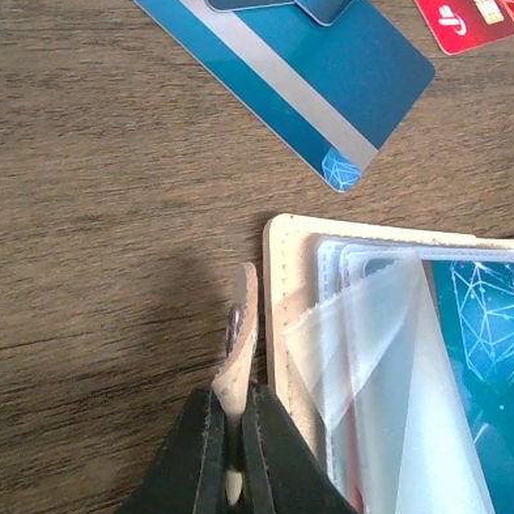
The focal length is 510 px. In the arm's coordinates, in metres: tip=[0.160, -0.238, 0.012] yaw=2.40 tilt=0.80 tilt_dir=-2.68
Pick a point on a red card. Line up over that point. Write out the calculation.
Red card: at (464, 22)
Where the gripper would land: (223, 415)
Error right in the picture ~ 0.076 m
Error up in the picture ~ 0.109 m
Picture right, in the arm's axes = (cos(yaw), sin(yaw)) = (cos(2.40), sin(2.40)) = (-0.737, 0.675)
Picture up, in the arm's axes = (-sin(yaw), cos(yaw)) = (-0.675, -0.737)
Move = error right * picture right + error up * picture up = 0.076 * (-0.737, 0.675) + 0.109 * (-0.675, -0.737) = (-0.130, -0.029) m
Goal = tip + move = (0.160, -0.238) + (-0.130, -0.029) = (0.030, -0.267) m
Length of the move = sqrt((-0.130)**2 + (-0.029)**2) = 0.133 m
Lined up before moving (within 0.02 m)? 0.133 >= 0.02, so no
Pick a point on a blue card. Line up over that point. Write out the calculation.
Blue card: at (334, 89)
Where the gripper would land: (223, 415)
Error right in the picture ~ 0.030 m
Error up in the picture ~ 0.077 m
Picture right, in the arm's axes = (cos(yaw), sin(yaw)) = (cos(2.40), sin(2.40)) = (-0.737, 0.675)
Picture up, in the arm's axes = (-sin(yaw), cos(yaw)) = (-0.675, -0.737)
Move = error right * picture right + error up * picture up = 0.030 * (-0.737, 0.675) + 0.077 * (-0.675, -0.737) = (-0.074, -0.036) m
Goal = tip + move = (0.160, -0.238) + (-0.074, -0.036) = (0.086, -0.274) m
Length of the move = sqrt((-0.074)**2 + (-0.036)**2) = 0.082 m
Lined up before moving (within 0.02 m)? 0.082 >= 0.02, so no
